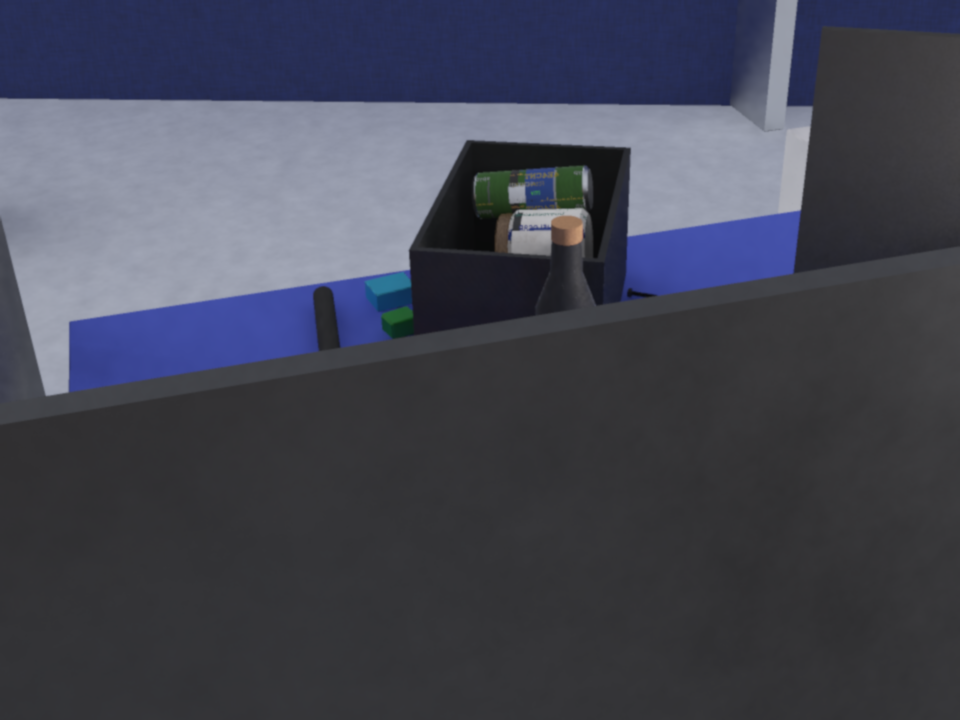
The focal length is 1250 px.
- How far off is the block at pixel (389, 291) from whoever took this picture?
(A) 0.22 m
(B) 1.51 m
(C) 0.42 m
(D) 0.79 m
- (B)
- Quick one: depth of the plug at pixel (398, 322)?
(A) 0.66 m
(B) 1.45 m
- (B)
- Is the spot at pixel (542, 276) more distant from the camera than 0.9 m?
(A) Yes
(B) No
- (A)
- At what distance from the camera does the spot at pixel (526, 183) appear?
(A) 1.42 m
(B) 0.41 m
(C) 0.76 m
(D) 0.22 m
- (A)
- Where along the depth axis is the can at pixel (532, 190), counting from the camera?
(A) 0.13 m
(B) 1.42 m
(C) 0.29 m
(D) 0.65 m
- (B)
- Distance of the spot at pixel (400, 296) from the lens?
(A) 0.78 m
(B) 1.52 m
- (B)
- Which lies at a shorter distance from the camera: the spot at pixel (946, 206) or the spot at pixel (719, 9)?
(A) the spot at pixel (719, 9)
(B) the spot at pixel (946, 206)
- (B)
